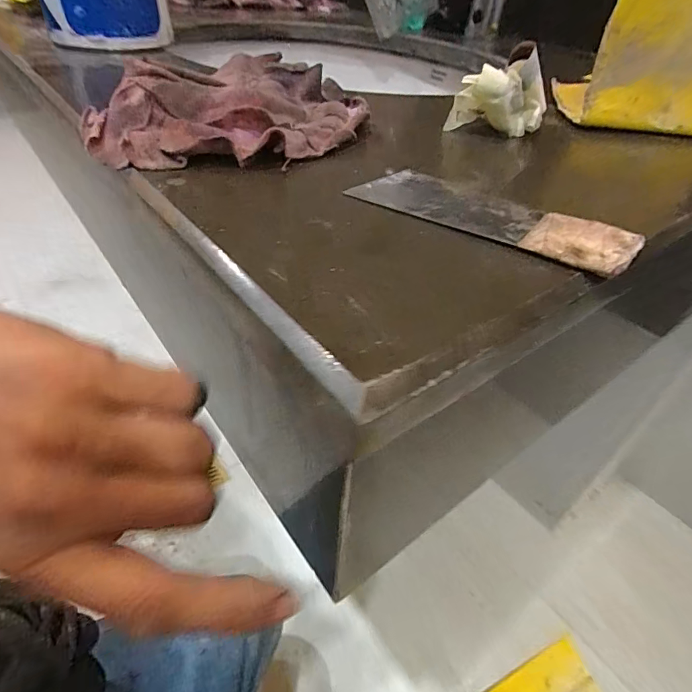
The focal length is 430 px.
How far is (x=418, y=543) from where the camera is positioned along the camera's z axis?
33.74 inches

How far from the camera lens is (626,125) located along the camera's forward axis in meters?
0.257

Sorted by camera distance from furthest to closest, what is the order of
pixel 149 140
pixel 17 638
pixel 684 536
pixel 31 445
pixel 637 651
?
pixel 684 536 → pixel 637 651 → pixel 17 638 → pixel 149 140 → pixel 31 445

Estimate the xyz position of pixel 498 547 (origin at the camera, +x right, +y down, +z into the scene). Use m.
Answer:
(0.290, 0.385, 0.830)

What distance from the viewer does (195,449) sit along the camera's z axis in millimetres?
155

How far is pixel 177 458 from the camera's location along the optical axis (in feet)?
0.496

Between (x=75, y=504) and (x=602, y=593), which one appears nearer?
(x=75, y=504)

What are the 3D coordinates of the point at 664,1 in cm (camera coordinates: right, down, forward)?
(16.4, -17.7, 22.4)

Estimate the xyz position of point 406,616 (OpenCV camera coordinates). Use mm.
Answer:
(109, 490, 788)

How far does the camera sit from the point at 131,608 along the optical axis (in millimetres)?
132

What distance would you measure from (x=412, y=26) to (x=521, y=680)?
72.2 cm

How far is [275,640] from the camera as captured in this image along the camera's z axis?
59.5 centimetres

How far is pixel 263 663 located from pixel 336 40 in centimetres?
84.3

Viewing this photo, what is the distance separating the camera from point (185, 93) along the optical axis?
0.192 metres

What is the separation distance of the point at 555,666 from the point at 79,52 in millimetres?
548

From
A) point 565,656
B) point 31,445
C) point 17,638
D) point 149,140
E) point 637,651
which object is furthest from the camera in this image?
point 637,651

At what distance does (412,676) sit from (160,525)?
780mm

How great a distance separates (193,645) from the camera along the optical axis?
511mm

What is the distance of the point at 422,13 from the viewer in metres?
0.593

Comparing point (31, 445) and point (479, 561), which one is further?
point (479, 561)

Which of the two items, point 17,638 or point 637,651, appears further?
point 637,651

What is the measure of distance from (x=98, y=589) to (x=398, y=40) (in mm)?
674

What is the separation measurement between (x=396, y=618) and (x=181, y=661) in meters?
0.429
